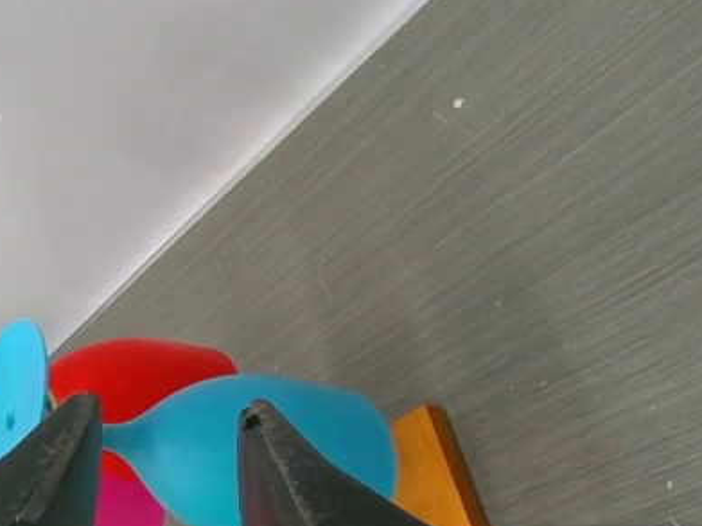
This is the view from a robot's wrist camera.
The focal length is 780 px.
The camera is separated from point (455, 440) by 53.4 centimeters.
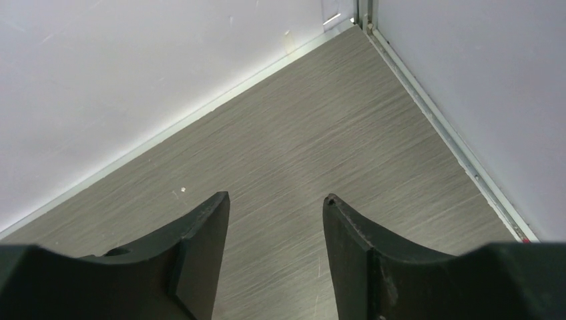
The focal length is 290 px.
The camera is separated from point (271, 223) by 43.9 centimeters.
